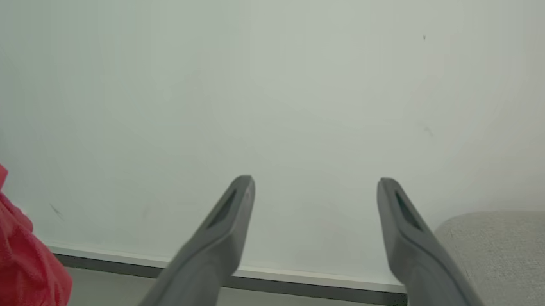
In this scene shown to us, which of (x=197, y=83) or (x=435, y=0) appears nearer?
(x=435, y=0)

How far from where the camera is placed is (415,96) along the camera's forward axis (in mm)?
536

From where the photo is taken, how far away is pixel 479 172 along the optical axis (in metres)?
0.543

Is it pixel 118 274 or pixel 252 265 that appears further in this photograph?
pixel 118 274

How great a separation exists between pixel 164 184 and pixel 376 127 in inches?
19.59

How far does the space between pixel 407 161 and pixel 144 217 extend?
2.090ft

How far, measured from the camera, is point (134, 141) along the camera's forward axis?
0.742m

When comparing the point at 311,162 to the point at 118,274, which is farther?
the point at 118,274

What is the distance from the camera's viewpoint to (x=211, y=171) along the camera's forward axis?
2.336 feet

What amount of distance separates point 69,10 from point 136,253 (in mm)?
581

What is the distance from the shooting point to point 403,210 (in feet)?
0.284

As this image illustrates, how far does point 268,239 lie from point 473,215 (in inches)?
17.52

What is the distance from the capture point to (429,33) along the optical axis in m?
0.499

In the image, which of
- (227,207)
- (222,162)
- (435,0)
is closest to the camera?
(227,207)

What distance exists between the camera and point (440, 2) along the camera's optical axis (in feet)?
1.576

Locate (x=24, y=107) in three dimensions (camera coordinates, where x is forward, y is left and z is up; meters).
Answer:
(0.797, 0.575, 0.106)

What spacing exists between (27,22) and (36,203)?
1.515 ft

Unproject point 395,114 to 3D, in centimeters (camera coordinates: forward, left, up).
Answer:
(55.7, -22.9, 7.3)

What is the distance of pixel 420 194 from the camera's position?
1.934 ft

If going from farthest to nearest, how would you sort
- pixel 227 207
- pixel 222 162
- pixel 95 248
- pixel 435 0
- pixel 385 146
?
pixel 95 248 > pixel 222 162 > pixel 385 146 > pixel 435 0 > pixel 227 207

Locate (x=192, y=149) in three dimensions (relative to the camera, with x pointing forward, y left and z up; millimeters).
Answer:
(706, 171, 7)

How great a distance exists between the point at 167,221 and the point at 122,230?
14.2 cm

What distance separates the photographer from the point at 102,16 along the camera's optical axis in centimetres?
66.7
